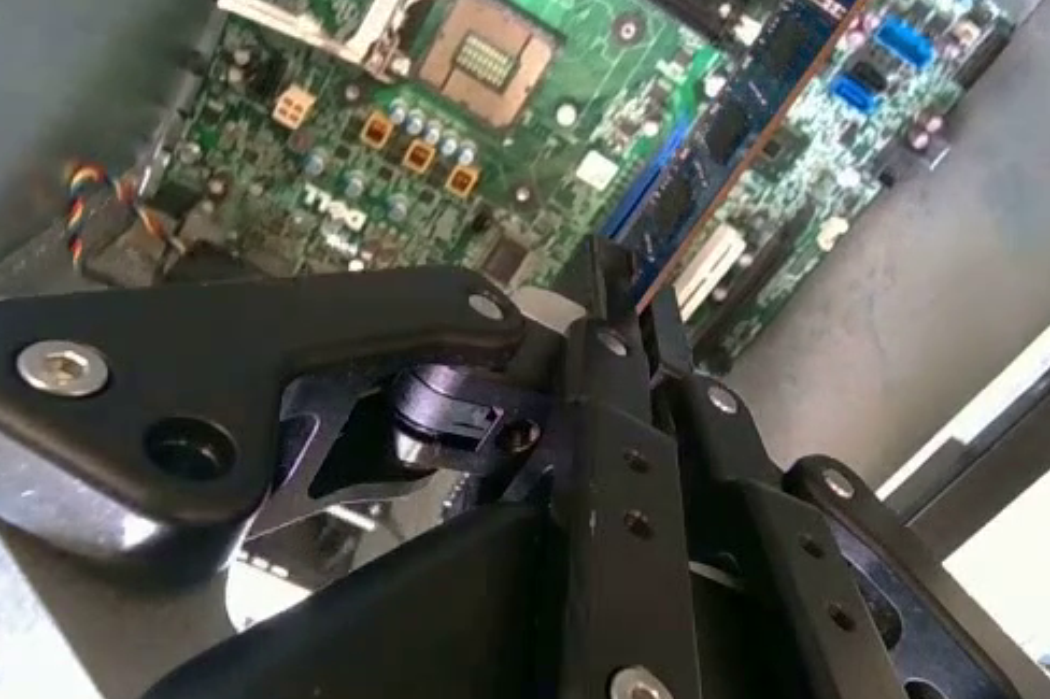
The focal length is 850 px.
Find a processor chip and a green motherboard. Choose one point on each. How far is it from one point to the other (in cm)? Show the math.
Processor chip: pixel (487, 61), depth ≈ 31.4 cm
Green motherboard: pixel (487, 125), depth ≈ 32.6 cm
Difference across the image ≈ 2.1 cm
Depth difference = 32.6 - 31.4 = 1.2 cm
Straight-line distance = sqrt(difference across the image^2 + depth difference^2) = sqrt(2.1^2 + 1.2^2) = 2.4 cm
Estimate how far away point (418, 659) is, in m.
0.066
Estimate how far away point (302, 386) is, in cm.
8.8
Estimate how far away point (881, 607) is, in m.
0.104
